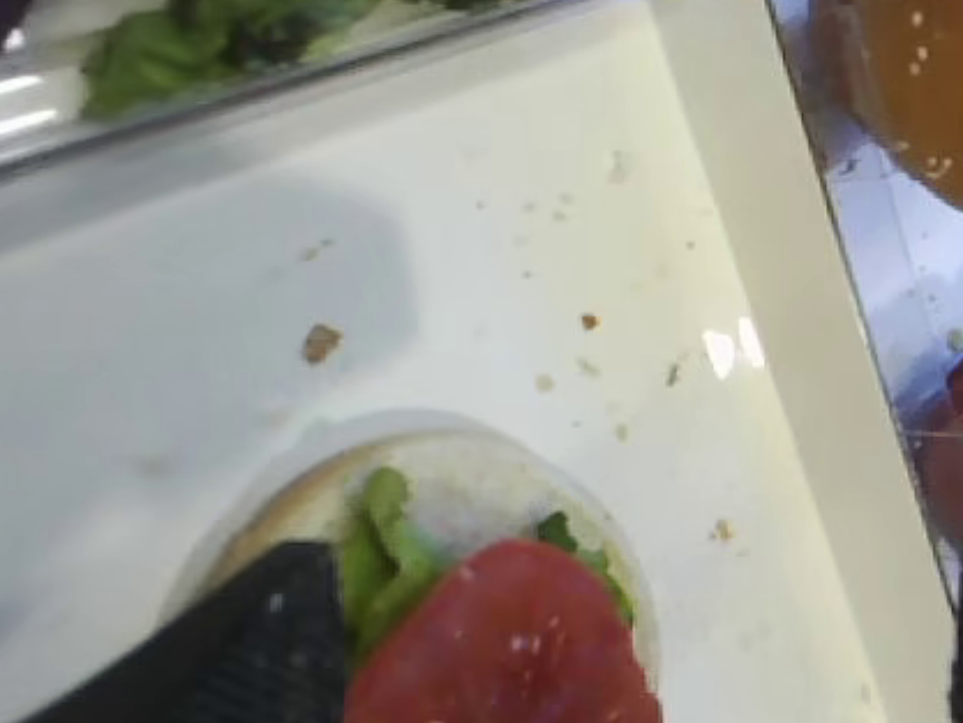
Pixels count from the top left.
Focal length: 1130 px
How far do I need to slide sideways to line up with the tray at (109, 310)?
Left 0.078 m.
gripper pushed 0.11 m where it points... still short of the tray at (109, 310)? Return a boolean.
False
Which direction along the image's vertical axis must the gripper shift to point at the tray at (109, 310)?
Up.
